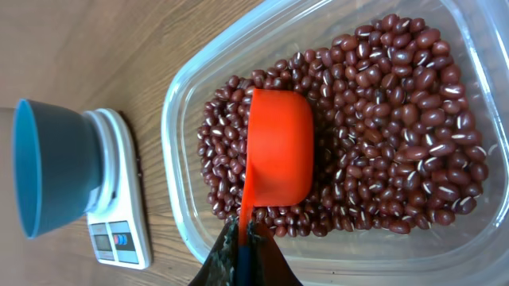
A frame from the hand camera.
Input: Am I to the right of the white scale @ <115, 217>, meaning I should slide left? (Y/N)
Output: Y
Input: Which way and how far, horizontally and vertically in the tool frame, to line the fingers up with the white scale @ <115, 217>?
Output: 17.9 cm to the left, 15.8 cm down
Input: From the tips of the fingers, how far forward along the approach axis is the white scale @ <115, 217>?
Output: 19.1 cm
